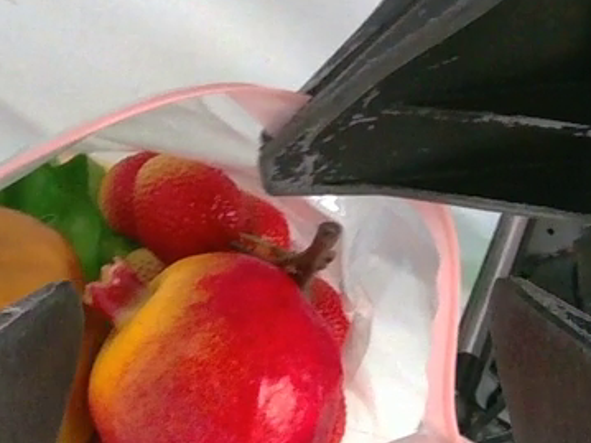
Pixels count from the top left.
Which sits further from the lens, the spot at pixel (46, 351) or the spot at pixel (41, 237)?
the spot at pixel (41, 237)

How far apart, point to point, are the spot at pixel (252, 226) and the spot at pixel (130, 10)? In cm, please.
31.2 centimeters

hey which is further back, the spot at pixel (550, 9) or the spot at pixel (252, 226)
the spot at pixel (252, 226)

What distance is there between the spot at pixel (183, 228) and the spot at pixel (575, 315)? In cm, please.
14.0 centimeters

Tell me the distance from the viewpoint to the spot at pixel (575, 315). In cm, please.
11.7 centimeters

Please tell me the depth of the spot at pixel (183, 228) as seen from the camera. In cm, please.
23.0 centimeters

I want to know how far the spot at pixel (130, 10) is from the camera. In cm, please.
49.0 centimeters

